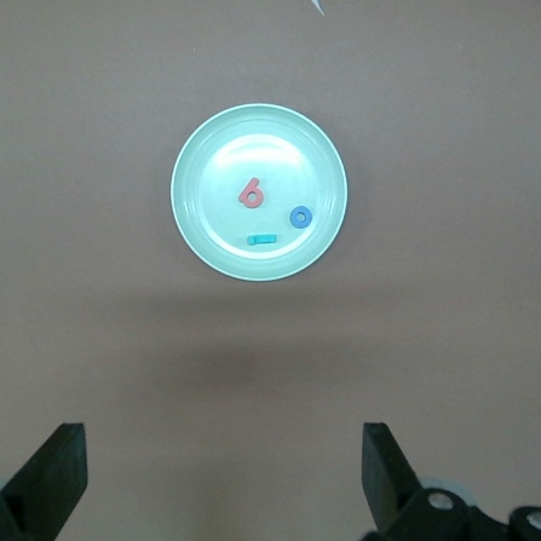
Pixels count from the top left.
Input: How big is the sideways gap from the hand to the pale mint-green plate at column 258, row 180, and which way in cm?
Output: right: 1.3 centimetres
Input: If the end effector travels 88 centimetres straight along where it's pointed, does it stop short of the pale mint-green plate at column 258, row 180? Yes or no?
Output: no
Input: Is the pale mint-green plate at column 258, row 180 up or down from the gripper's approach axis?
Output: up
